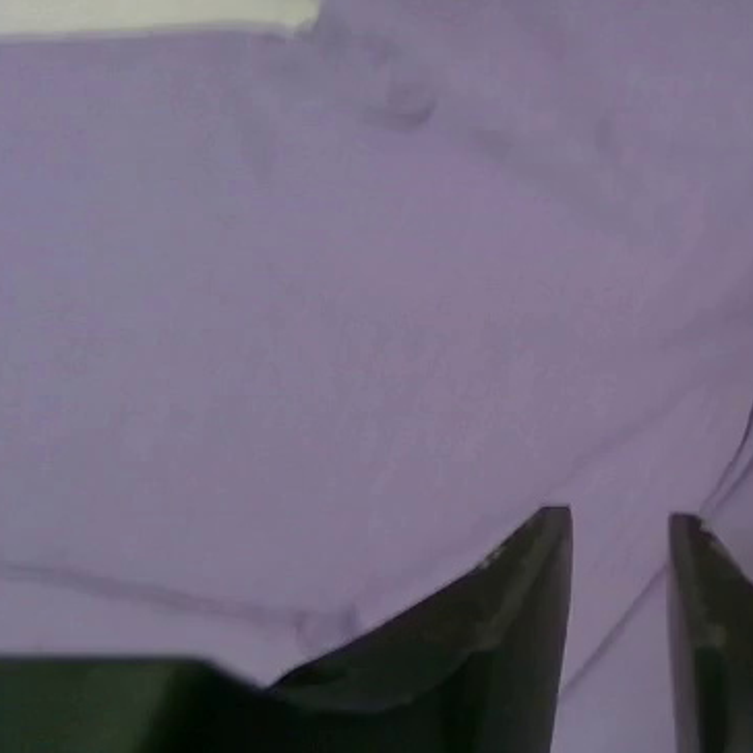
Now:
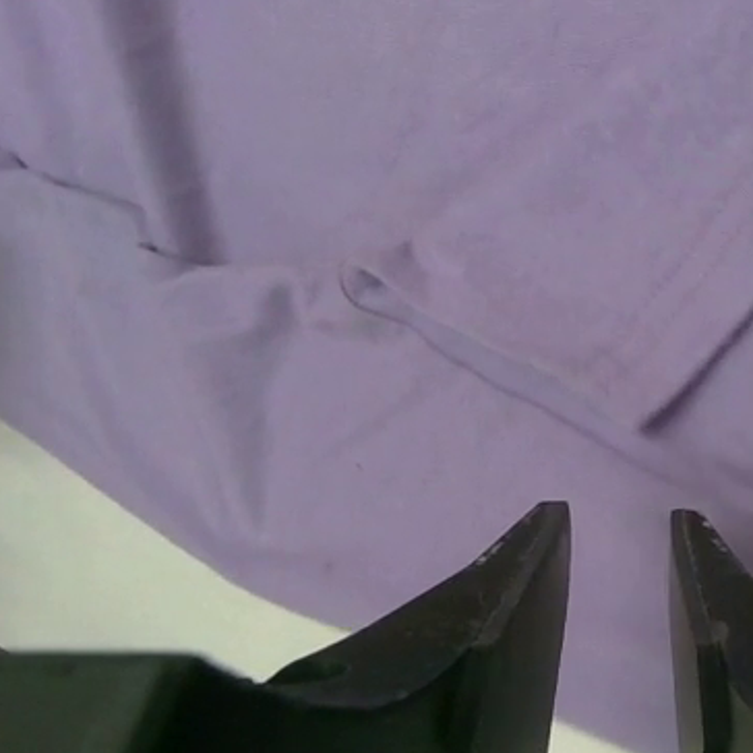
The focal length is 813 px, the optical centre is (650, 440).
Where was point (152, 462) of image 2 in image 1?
out of view
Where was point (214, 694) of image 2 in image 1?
on the gripper
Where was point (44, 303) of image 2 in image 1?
out of view
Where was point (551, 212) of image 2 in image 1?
out of view
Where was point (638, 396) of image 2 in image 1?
out of view
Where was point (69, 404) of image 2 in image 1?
out of view
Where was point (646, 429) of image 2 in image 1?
out of view
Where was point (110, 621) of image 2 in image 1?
out of view
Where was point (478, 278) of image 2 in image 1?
out of view
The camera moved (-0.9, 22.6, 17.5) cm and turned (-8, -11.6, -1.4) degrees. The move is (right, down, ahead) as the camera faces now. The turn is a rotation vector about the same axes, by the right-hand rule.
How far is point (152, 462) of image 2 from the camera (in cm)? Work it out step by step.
Same point in image 1: out of view, so can't triangulate
Depth: about 30.0 cm
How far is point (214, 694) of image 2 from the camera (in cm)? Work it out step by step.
Same point in image 1: it moves with the camera, so can't triangulate
Depth: about 3.8 cm
